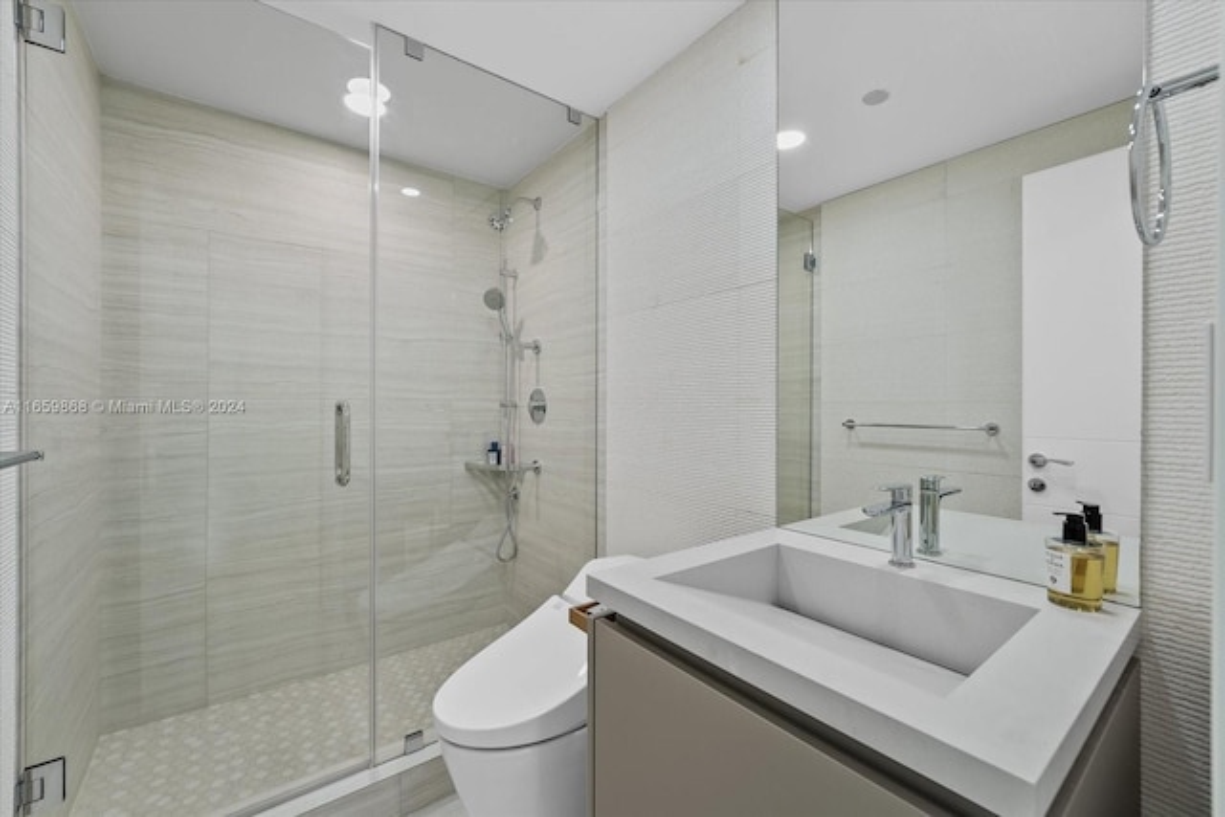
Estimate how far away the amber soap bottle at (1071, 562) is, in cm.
77.1
